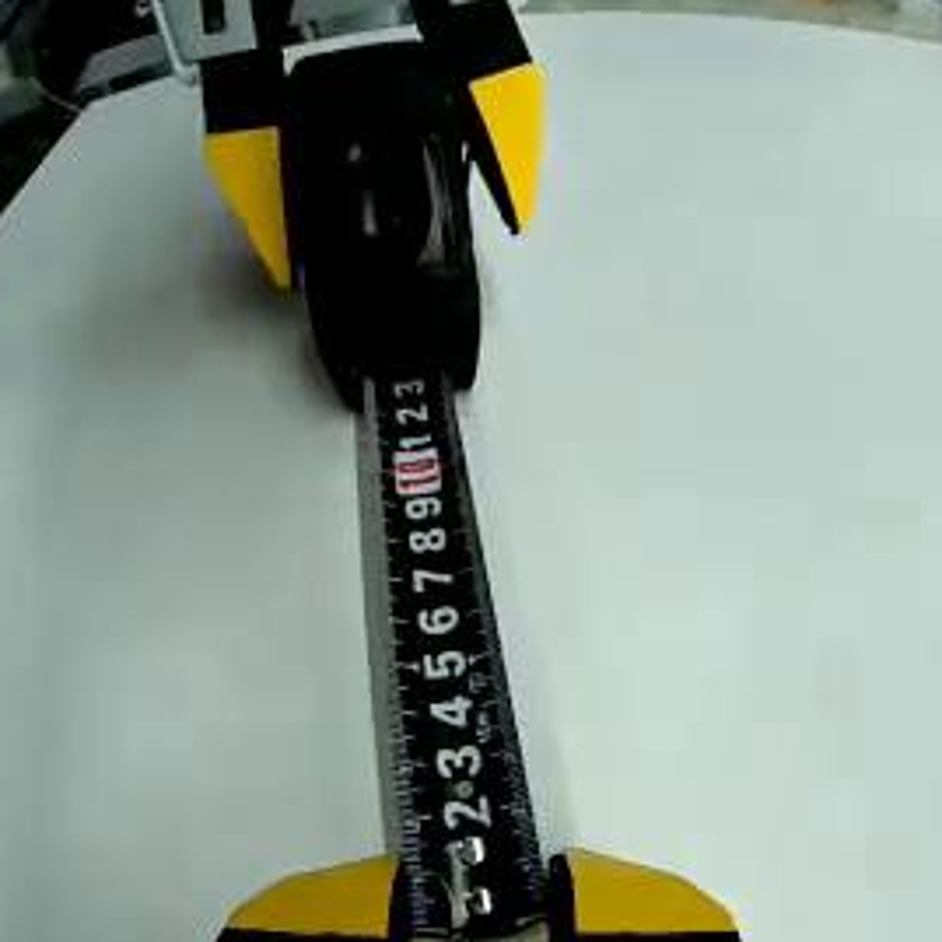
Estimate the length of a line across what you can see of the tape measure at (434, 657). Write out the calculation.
Actual span ≈ 2.4 cm
Endpoints: (376, 669), (499, 645)
Span in pixels = sqrt((499 - 376)^2 + (669 - 645)^2) = 125 px
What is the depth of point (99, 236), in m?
0.306
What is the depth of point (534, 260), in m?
0.257
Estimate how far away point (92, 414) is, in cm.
22.5
